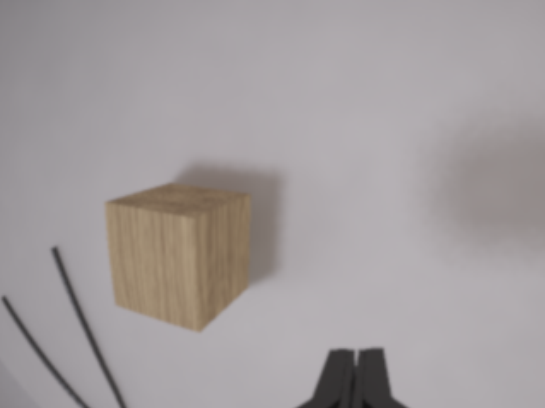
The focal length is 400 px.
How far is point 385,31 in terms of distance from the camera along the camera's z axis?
0.185 m

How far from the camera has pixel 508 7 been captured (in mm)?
157

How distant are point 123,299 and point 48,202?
16.2 cm

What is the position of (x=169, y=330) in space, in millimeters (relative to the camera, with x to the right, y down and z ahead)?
(-80, 91, 284)

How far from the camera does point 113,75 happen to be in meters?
0.259

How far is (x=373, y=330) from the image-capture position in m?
0.219

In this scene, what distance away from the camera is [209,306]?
0.658ft

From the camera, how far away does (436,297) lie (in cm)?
20.1

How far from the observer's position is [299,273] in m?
0.230

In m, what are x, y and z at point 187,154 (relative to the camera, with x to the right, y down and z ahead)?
(-0.054, -0.031, 0.245)

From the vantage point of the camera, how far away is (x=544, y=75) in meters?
0.156
